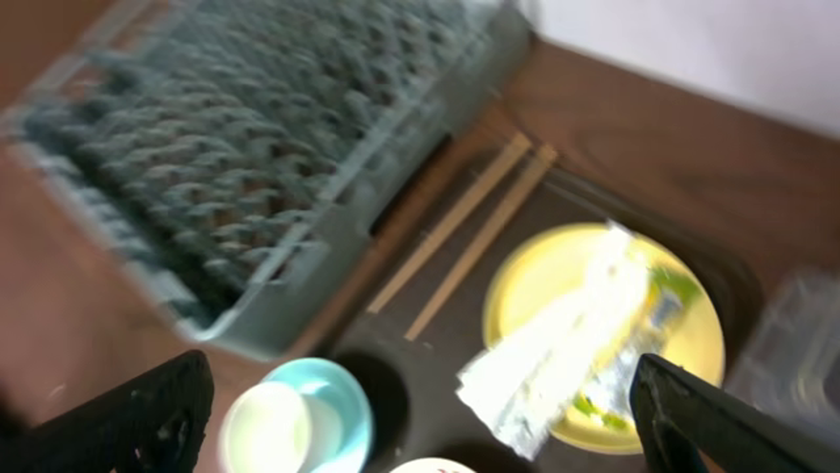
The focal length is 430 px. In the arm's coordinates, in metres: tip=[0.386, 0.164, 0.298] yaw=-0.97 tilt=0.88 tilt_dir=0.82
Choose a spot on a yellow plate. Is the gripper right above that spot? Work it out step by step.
Yellow plate: at (541, 273)
Where the gripper would land: (503, 417)
Offset right in the image ≈ 0.042 m
Offset up in the image ≈ 0.124 m
Image right, in the arm's axes = (cos(yaw), sin(yaw)) = (cos(-0.97), sin(-0.97)) = (0.565, -0.825)
Image up, in the arm's axes = (-sin(yaw), cos(yaw)) = (0.825, 0.565)
Move = offset right · image right + offset up · image up = 0.042 · (0.565, -0.825) + 0.124 · (0.825, 0.565) = (0.126, 0.035) m
New position = tip + move = (0.386, 0.164) + (0.126, 0.035) = (0.512, 0.199) m
Length of the move = √(0.126² + 0.035²) = 0.131 m
Lined up (within 0.02 m)? 0.131 ≥ 0.02, so no
